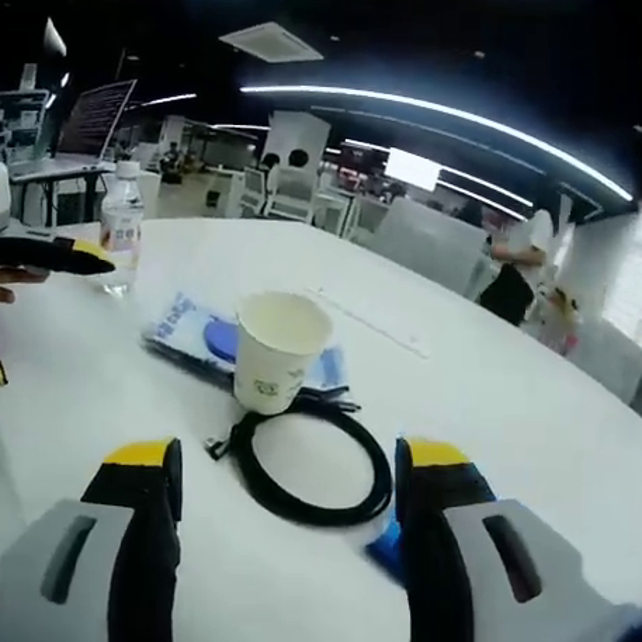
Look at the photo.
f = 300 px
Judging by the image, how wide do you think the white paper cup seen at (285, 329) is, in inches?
2.2 inches
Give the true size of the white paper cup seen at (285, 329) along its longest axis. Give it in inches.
3.8 inches
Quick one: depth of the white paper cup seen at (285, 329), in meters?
0.235 meters
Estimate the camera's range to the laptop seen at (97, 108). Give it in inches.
22.2 inches
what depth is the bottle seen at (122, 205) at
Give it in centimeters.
31.2 centimeters
